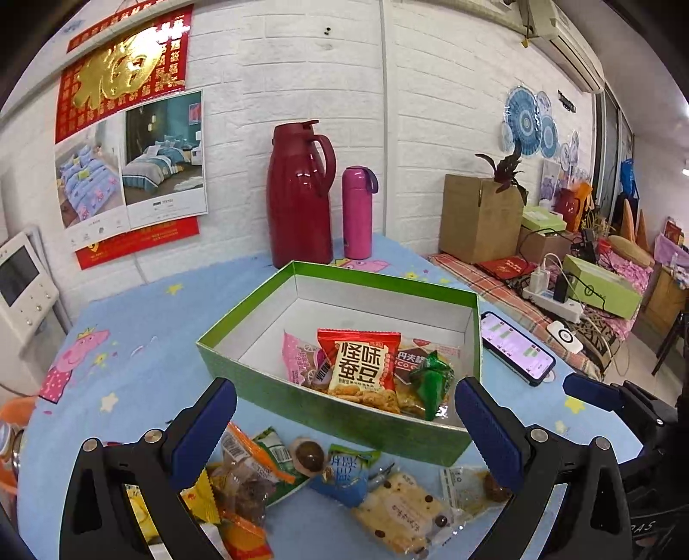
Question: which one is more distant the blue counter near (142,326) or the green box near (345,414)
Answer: blue counter

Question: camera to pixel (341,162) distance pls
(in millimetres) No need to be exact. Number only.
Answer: 581

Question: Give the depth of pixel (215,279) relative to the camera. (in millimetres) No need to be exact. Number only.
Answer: 517

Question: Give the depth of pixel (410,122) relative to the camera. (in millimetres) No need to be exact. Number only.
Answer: 576

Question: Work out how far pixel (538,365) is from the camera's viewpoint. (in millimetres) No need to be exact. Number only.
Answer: 278

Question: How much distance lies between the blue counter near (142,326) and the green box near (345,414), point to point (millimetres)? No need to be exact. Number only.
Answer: 417

